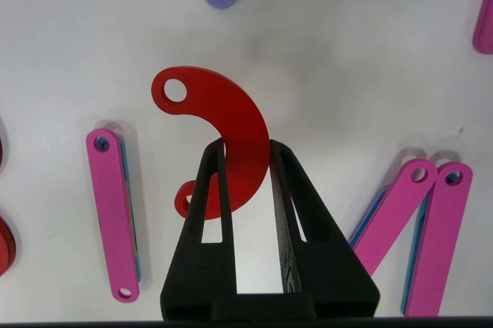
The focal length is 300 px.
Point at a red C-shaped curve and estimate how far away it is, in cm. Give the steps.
Position in the image: (229, 136)
Edge pixels: (178, 66), (261, 182)
Apparent span = sqrt((261 - 178)^2 + (182 - 66)^2) = 143 px
True span: about 5.9 cm
Depth = focal length * true span / apparent span = 300 * 5.9 / 143 = 12.4 cm
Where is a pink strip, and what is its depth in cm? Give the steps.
Position in the image: (113, 214)
Edge pixels: (97, 217), (131, 213)
Apparent span = sqrt((131 - 97)^2 + (217 - 213)^2) = 34 px
True span: about 2.3 cm
Depth = focal length * true span / apparent span = 300 * 2.3 / 34 = 20.3 cm
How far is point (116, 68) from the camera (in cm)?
16.9
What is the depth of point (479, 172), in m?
0.176
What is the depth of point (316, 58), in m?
0.161
